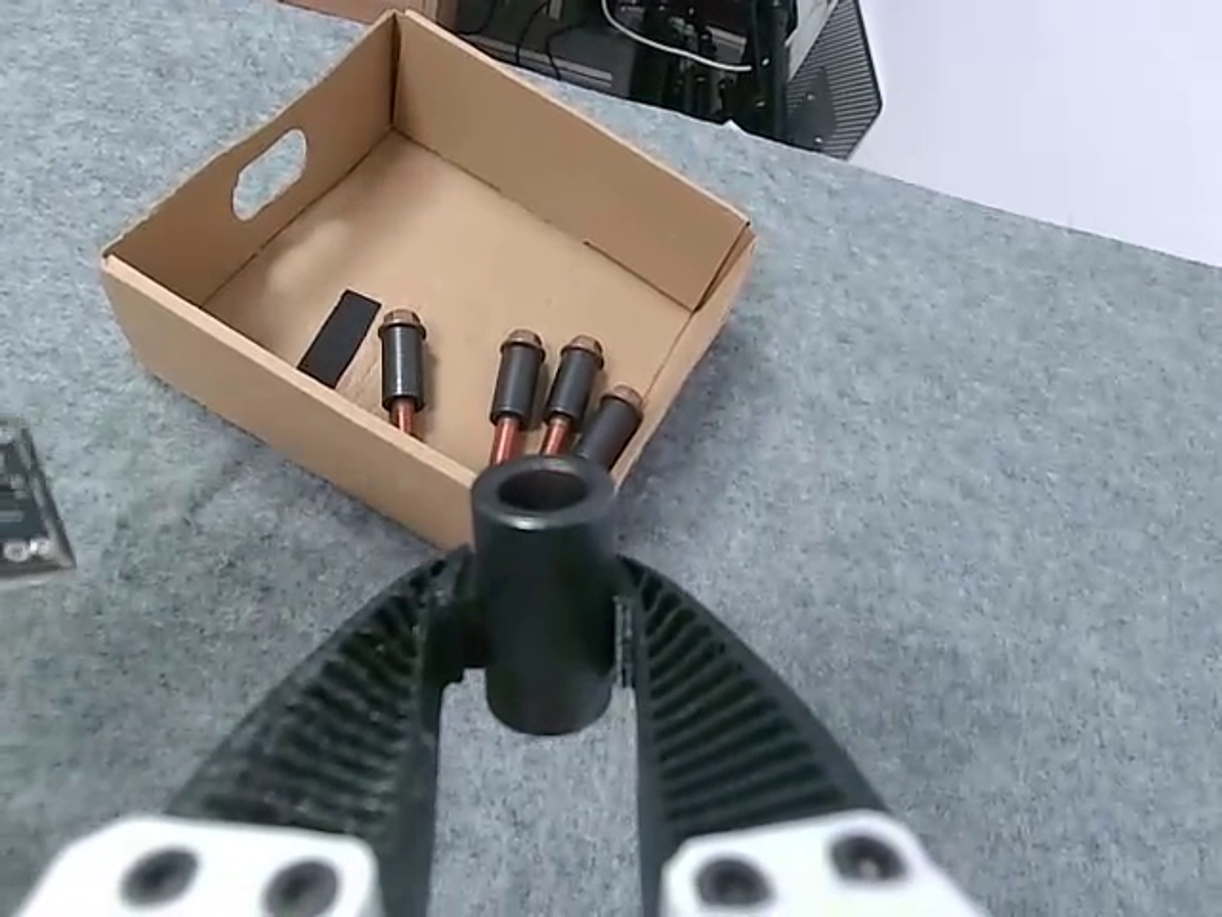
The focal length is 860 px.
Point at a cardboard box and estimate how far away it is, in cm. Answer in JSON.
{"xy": [461, 199], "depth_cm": 42.7}
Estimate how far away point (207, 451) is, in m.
0.345
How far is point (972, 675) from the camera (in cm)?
39.5
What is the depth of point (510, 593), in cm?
12.0
